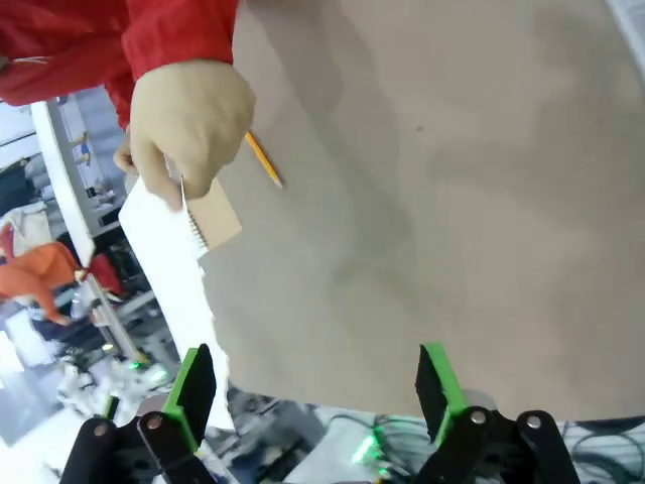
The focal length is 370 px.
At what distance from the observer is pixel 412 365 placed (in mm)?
432

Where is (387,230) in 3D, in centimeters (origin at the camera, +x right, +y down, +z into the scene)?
(6.6, -2.0, 37.1)

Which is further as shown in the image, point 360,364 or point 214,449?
point 214,449

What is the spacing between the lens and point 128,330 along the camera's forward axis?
90.07 inches

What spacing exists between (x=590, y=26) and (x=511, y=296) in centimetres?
24.3

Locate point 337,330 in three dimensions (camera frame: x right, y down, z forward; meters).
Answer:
(0.020, 0.111, 0.498)

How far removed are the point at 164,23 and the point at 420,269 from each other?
315 millimetres

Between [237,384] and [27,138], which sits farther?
[27,138]

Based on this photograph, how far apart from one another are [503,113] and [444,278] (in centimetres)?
17.0

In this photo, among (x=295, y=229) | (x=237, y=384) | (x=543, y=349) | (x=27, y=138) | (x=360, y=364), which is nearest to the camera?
(x=543, y=349)

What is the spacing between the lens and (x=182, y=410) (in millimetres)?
98

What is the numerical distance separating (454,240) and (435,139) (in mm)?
94

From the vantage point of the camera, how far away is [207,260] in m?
0.670

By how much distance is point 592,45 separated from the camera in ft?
0.580

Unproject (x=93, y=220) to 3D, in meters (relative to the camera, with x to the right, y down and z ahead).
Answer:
(-1.128, -0.147, 1.543)

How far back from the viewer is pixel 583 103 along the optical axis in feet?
0.659

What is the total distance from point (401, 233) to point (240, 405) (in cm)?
292.9

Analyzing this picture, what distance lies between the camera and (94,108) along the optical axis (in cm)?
312.5

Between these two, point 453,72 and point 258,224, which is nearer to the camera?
point 453,72

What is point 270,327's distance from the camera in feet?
2.028

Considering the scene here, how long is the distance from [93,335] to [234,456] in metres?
2.046

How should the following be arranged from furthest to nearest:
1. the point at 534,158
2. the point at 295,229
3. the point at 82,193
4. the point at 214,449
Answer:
the point at 214,449, the point at 82,193, the point at 295,229, the point at 534,158

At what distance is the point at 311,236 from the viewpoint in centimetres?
45.0
